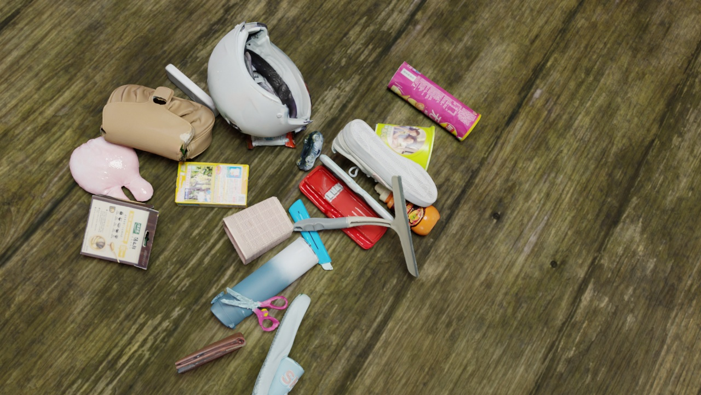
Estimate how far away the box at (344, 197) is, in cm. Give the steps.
Opposite edges: (310, 171), (381, 236)
Actual span across the view ≈ 19.6 cm
Span in pixels = √((381 - 310)² + (236 - 171)²) = 96 px
Focal length ≈ 500 px
Distance from the camera = focal length · actual span / span in pixels = 500 · 19.6 / 96 = 102.1 cm
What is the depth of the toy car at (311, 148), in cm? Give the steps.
Opposite edges: (317, 131), (304, 171)
Actual span across the view ≈ 8.9 cm
Span in pixels = √((317 - 304)² + (171 - 131)²) = 42 px
Distance from the camera = focal length · actual span / span in pixels = 500 · 8.9 / 42 = 106.0 cm
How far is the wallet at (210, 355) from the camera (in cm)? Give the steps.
Opposite edges: (175, 368), (244, 338)
Actual span across the view ≈ 13.5 cm
Span in pixels = √((244 - 175)² + (368 - 338)²) = 75 px
Distance from the camera = focal length · actual span / span in pixels = 500 · 13.5 / 75 = 90.0 cm
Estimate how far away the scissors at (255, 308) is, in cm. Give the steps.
Opposite edges: (226, 292), (279, 322)
Actual span across the view ≈ 11.2 cm
Span in pixels = √((279 - 226)² + (322 - 292)²) = 61 px
Distance from the camera = focal length · actual span / span in pixels = 500 · 11.2 / 61 = 91.8 cm
